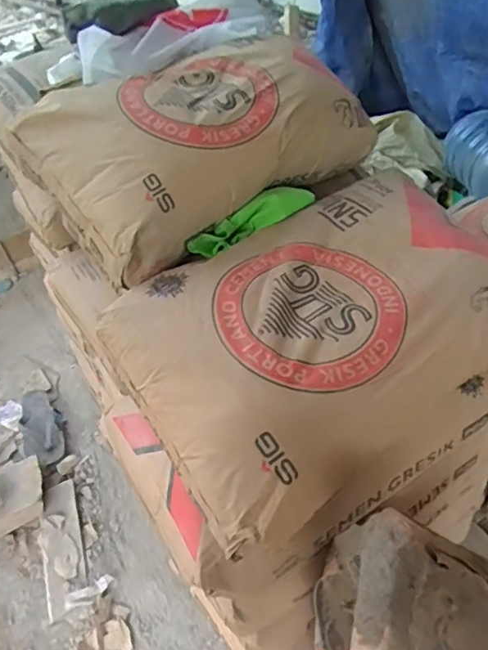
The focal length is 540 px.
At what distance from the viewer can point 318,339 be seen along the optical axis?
2.200 feet

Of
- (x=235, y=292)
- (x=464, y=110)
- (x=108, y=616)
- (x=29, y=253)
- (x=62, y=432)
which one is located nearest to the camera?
(x=235, y=292)

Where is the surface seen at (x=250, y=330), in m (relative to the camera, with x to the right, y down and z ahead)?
(0.008, 0.007, 0.670)

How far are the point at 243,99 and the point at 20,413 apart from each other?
120.3 centimetres

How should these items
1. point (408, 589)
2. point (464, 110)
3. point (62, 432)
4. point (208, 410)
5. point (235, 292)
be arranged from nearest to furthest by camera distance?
point (408, 589), point (208, 410), point (235, 292), point (62, 432), point (464, 110)

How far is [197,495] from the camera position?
62.4 centimetres

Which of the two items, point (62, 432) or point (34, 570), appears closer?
point (34, 570)

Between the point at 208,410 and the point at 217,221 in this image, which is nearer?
the point at 208,410

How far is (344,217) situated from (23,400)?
1.222m

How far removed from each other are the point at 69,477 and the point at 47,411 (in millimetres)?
227

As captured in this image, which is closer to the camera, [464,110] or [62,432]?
[62,432]

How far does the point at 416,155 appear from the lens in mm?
2187

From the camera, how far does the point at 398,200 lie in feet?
2.777

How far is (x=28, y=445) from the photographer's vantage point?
1.543m

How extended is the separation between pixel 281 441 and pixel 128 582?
91.7 cm

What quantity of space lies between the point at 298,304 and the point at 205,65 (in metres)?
0.459

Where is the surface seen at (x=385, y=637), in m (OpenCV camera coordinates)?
(0.095, 0.211, 0.375)

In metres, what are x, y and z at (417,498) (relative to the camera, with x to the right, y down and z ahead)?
(0.284, 0.283, 0.900)

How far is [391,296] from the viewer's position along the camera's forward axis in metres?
0.718

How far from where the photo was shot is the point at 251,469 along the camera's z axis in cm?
59.6

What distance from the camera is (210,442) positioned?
24.56 inches

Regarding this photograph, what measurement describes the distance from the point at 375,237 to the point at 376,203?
0.082m

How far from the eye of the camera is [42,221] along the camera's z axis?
1.078 meters
